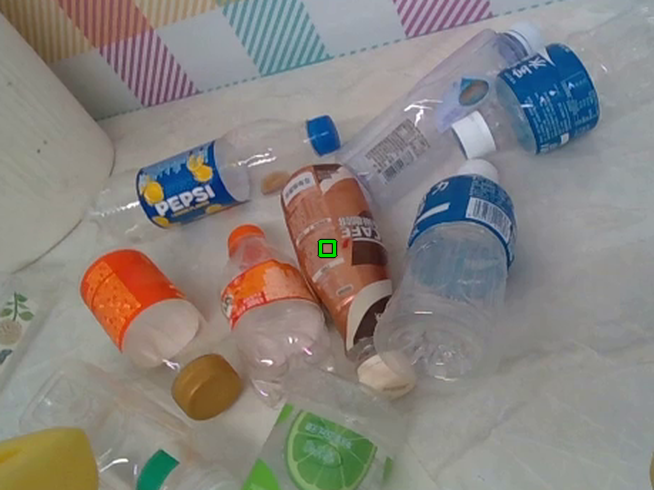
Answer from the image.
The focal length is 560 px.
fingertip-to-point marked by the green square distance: 10.3 in.
